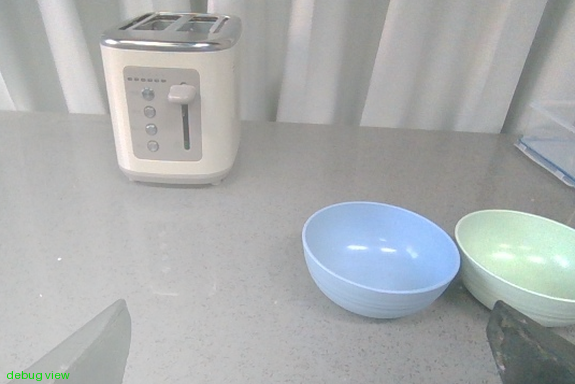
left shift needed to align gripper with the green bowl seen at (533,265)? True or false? false
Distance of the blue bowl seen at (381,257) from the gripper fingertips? 0.329 metres
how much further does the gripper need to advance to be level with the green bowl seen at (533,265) 0.260 metres
